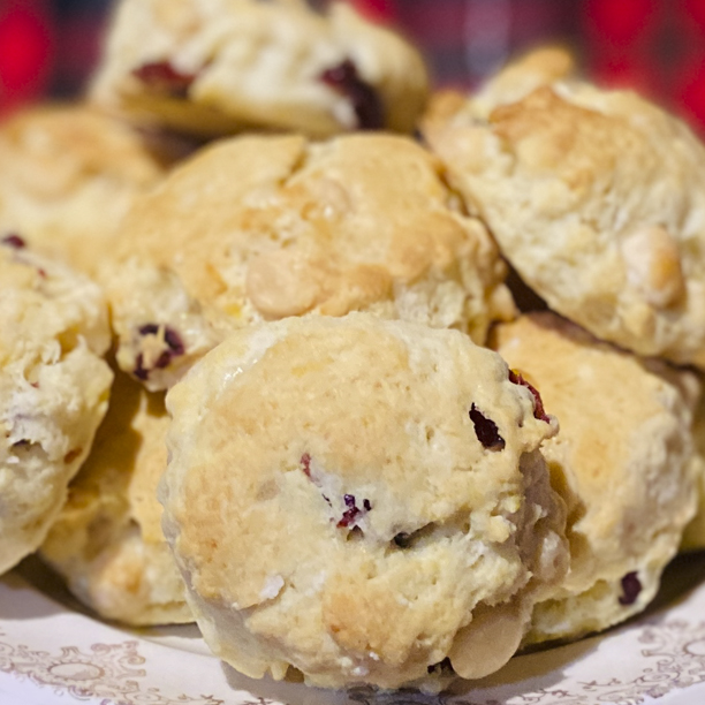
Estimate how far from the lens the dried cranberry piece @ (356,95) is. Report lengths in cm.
26.8 cm
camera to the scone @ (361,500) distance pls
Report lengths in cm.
18.0 cm
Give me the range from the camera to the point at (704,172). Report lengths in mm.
226 mm
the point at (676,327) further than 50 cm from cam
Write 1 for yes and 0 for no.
0
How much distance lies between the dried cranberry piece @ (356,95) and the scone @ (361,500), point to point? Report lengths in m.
0.118 m
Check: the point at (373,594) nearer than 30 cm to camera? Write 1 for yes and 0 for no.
1
